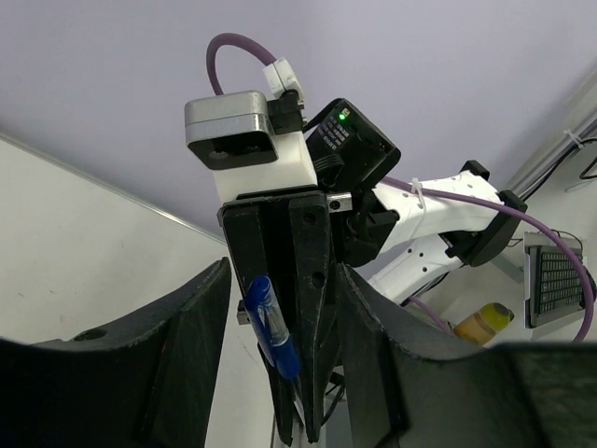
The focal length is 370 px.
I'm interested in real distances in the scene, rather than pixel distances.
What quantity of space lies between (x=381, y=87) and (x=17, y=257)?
0.657 metres

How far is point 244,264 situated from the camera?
0.202 m

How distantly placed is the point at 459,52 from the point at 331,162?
1.679 feet

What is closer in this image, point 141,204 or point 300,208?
point 300,208

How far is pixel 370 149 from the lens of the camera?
0.878ft

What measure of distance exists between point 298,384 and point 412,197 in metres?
0.263

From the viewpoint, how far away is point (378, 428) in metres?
0.072

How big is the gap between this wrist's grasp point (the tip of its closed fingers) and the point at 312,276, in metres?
0.052

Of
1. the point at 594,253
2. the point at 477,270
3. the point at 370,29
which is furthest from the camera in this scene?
the point at 477,270

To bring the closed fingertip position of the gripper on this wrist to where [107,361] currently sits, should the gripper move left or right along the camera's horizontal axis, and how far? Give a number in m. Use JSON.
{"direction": "left", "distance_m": 0.022}

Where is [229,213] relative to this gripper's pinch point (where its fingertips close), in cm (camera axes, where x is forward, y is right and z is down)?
(5.3, -3.2, -2.5)

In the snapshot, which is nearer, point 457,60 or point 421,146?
point 457,60

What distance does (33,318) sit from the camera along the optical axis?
485 mm

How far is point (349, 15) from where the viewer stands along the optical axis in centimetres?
60.6

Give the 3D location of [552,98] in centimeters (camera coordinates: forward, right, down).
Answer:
(66.2, 46.9, -23.5)

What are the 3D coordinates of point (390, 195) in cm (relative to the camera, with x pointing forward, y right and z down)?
(37.8, 9.7, -3.2)

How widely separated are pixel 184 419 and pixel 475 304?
1044mm

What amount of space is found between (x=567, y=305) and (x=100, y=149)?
99.7 cm

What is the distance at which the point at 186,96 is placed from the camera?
69.1cm

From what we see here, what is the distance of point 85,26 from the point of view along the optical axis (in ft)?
2.077

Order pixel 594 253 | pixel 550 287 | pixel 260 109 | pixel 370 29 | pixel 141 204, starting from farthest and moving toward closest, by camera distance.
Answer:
pixel 594 253 > pixel 141 204 > pixel 550 287 > pixel 370 29 > pixel 260 109

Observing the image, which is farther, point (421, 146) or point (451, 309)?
point (451, 309)

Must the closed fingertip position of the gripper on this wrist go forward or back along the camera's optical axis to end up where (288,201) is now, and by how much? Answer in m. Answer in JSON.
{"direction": "forward", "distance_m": 0.054}

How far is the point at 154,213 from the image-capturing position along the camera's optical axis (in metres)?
0.762

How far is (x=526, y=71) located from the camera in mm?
639

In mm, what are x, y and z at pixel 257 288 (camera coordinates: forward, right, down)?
(137, -15, 23)

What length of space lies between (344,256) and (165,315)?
0.549 ft
